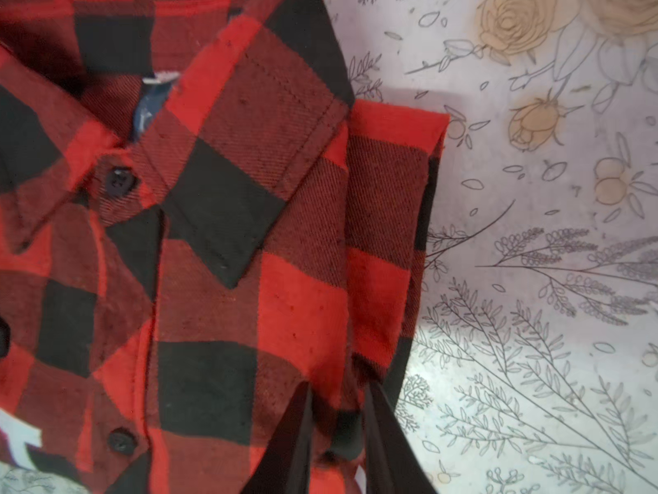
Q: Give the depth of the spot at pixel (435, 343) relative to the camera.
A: about 133mm
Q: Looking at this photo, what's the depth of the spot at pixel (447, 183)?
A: about 121mm
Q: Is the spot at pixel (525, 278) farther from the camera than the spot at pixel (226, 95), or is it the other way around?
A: the spot at pixel (525, 278)
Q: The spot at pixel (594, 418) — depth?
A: about 119mm
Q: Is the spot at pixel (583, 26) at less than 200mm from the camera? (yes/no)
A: yes
